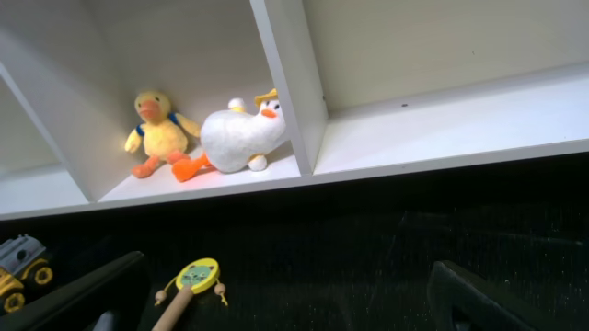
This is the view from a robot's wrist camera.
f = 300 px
The yellow plush duck at (x=167, y=141) sits toward which compass direction, east or west, if this photo was taken with the camera level and looking north?
(1) west
(2) east
=> (1)
Which direction, left or right, do you sweep the yellow plush duck at (x=167, y=141) to get it farther from the gripper, as the camera sees it?
(1) left
(2) right
=> (1)
